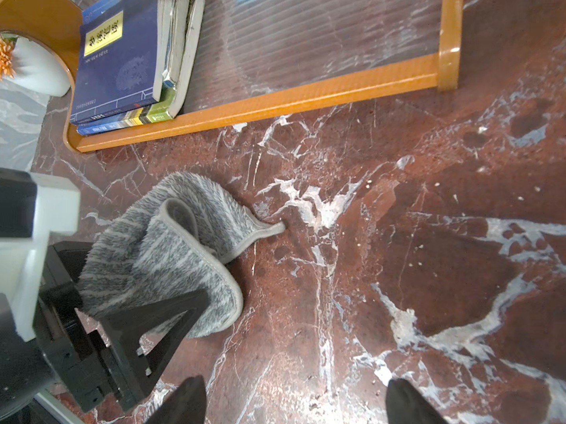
distance from fingertips to the cloth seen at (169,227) (millimeters):
174
